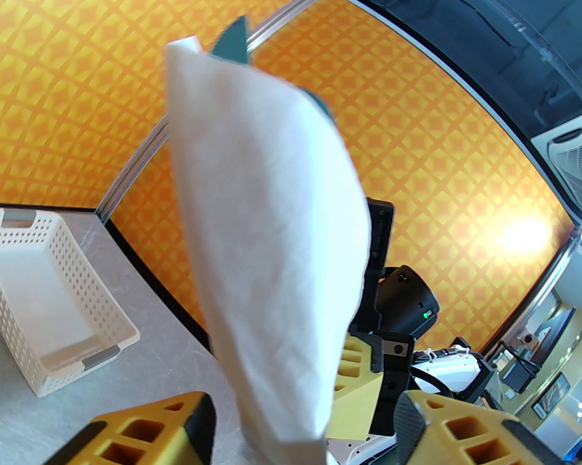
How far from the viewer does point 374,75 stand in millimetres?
700

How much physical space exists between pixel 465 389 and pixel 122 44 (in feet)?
2.745

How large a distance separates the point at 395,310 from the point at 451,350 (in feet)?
0.670

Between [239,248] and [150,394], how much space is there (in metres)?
0.504

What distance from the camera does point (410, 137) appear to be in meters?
0.692

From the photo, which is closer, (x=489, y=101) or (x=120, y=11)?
(x=120, y=11)

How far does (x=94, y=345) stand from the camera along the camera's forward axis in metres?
0.420

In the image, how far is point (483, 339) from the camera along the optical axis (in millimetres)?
668

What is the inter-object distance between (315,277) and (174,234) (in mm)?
764

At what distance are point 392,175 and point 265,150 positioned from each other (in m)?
0.682

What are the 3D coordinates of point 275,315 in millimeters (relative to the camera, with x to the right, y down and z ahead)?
(-4, 19, 73)

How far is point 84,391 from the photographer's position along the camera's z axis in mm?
335

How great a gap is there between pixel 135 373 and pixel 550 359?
3741 millimetres

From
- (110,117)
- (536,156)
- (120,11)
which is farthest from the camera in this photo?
(536,156)

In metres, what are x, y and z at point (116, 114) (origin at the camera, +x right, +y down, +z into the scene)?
(-0.395, -0.270, 0.595)

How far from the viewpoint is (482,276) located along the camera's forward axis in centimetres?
66.8

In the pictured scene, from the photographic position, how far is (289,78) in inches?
28.74

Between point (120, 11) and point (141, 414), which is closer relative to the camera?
point (141, 414)

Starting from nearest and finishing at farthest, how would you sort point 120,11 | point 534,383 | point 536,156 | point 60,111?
point 120,11
point 60,111
point 536,156
point 534,383

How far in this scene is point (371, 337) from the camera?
16.3cm

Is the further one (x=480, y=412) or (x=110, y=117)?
(x=110, y=117)

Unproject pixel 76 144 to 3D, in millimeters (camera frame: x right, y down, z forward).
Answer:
(-469, -198, 550)

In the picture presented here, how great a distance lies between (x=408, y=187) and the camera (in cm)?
69.4
